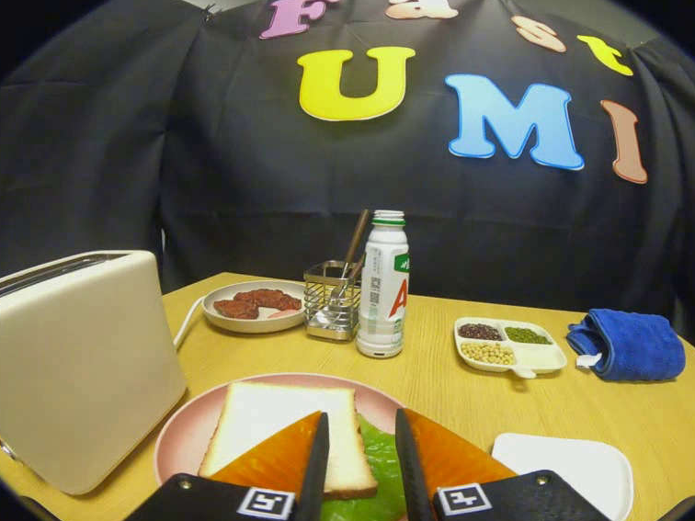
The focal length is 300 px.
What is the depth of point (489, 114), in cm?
54.5
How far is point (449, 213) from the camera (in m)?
0.64
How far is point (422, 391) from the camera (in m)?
0.31
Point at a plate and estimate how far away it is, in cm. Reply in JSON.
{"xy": [184, 438], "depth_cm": 17.3}
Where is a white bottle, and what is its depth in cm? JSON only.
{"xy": [388, 257], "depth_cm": 34.1}
